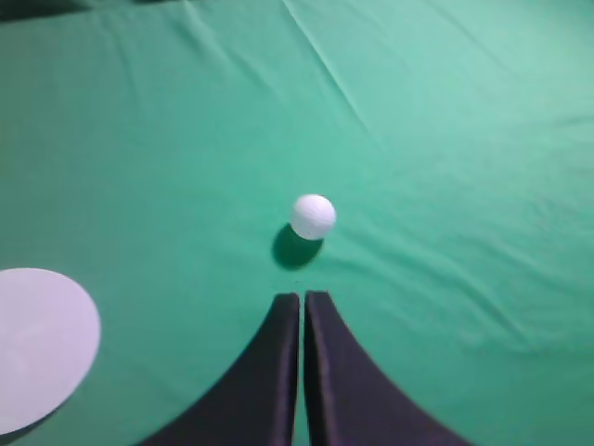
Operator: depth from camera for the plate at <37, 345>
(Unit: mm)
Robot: 334
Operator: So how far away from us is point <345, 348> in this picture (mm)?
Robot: 89
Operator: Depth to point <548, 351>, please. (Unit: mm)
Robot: 380
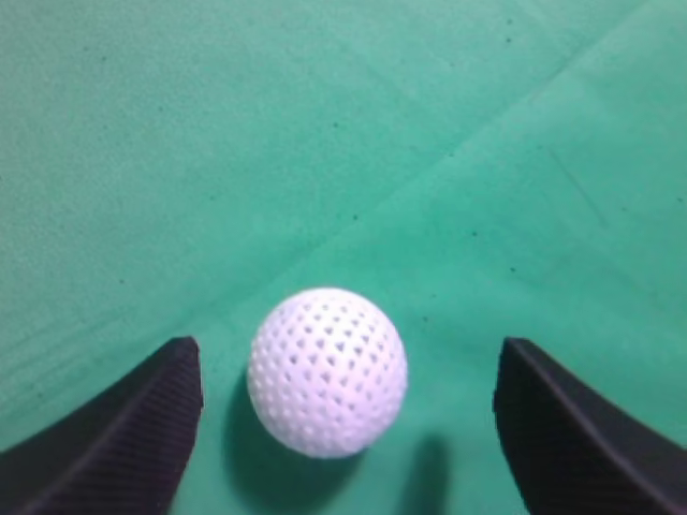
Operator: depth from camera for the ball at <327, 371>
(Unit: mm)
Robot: 120
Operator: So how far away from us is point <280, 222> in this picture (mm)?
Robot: 160
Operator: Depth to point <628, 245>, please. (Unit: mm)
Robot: 172
